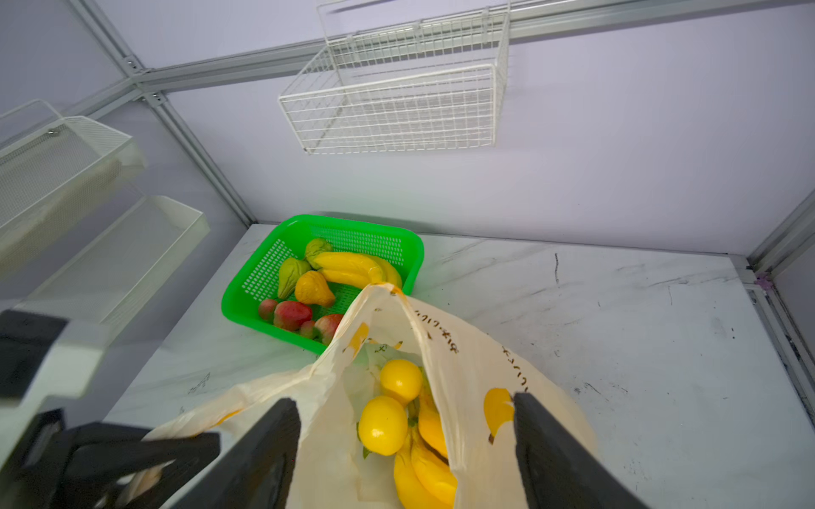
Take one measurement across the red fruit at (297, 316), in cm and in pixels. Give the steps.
Physical size: about 7.1 cm
Opposite edges: (274, 316), (312, 316)
Size in the image = 312 - 274 = 38 px
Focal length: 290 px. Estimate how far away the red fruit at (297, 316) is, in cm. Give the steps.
Distance = focal length * physical size / size in the image = 290 * 7.1 / 38 = 54.2 cm
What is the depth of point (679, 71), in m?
0.363
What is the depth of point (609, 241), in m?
0.576
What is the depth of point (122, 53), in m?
0.575
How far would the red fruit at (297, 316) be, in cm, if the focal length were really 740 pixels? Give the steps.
Distance = focal length * physical size / size in the image = 740 * 7.1 / 38 = 138.3 cm
